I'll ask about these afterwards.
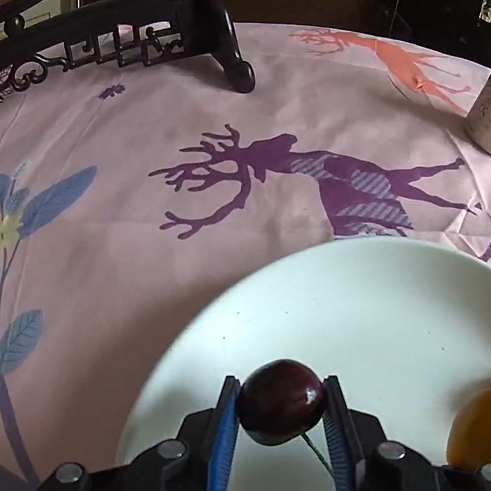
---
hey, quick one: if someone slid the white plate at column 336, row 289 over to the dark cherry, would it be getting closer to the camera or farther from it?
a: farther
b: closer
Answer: b: closer
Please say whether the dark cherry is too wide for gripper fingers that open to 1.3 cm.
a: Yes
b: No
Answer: a: Yes
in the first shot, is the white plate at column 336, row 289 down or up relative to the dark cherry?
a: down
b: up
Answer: b: up
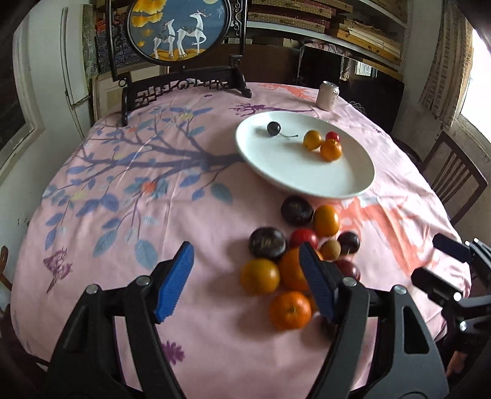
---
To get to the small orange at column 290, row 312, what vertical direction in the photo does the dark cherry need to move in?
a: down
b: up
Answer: a: down
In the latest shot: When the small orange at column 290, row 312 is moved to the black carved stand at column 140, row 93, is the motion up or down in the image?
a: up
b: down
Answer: a: up
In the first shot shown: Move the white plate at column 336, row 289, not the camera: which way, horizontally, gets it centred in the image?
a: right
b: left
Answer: b: left
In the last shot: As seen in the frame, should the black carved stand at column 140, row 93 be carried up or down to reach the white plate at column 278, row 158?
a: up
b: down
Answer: b: down
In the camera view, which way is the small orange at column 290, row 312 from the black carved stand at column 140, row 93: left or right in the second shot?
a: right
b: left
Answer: a: right
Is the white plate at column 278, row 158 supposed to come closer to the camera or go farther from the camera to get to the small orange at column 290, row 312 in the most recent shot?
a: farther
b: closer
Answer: b: closer
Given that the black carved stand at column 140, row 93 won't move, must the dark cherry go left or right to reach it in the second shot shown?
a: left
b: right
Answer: a: left
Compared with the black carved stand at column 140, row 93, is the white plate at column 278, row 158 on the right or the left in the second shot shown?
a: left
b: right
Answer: b: right
